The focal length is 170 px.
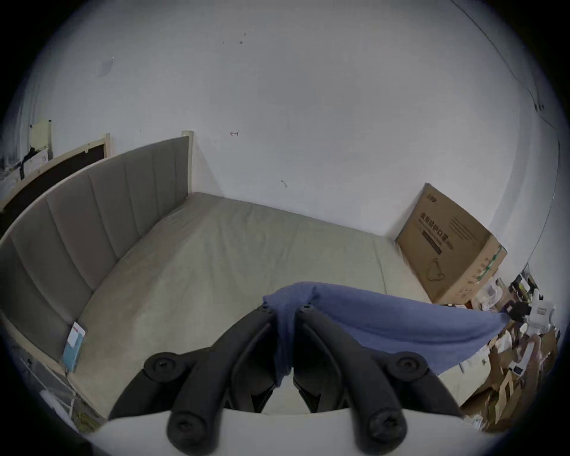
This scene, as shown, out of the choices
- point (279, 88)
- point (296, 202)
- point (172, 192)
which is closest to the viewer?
point (279, 88)

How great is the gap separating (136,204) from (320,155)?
907 millimetres

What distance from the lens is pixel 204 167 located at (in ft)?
2.972

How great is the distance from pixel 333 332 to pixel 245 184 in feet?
3.237

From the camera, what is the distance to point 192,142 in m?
0.801

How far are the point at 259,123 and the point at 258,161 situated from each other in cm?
21.7

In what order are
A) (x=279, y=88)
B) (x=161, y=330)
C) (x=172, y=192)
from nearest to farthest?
(x=161, y=330), (x=279, y=88), (x=172, y=192)

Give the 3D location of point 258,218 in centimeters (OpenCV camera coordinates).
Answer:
(-14.3, -5.6, 88.4)

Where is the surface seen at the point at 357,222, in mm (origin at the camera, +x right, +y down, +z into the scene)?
(488, -43, 1068)

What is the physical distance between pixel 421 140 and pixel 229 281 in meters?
1.253

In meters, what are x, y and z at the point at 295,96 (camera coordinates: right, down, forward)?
(0.051, -0.666, 0.676)

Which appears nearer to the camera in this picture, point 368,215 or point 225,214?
point 225,214

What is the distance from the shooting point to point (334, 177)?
91.4cm

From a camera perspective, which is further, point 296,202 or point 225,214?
point 296,202

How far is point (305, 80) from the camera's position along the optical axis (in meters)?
0.624

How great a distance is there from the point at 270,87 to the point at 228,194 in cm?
67.3

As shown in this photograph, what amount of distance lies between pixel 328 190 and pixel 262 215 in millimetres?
414

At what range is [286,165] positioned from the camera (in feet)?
2.925

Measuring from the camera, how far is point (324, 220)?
1055 mm

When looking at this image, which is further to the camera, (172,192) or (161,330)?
(172,192)

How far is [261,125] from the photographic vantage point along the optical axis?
0.773 meters

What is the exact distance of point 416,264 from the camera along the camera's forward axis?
852 millimetres

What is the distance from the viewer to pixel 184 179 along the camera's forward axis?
0.837 meters
